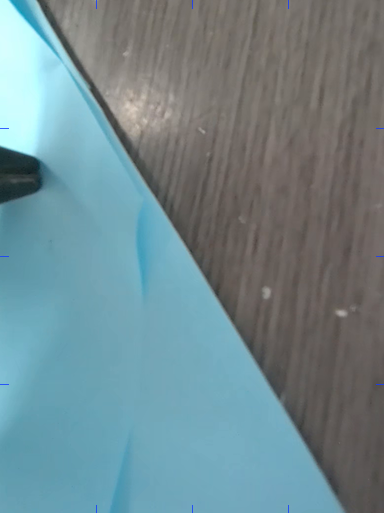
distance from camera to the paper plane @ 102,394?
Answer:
8.9 centimetres
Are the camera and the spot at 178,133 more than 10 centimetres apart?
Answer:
nope
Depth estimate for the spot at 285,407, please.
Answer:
7.5 centimetres
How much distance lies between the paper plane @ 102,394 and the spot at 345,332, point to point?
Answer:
5.4 centimetres
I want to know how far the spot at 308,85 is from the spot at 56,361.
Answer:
8.8 centimetres
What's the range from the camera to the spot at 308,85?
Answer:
6.6 centimetres
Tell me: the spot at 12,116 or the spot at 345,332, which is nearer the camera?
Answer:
the spot at 345,332
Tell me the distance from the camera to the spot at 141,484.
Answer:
8.6 centimetres
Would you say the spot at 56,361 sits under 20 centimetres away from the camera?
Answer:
yep
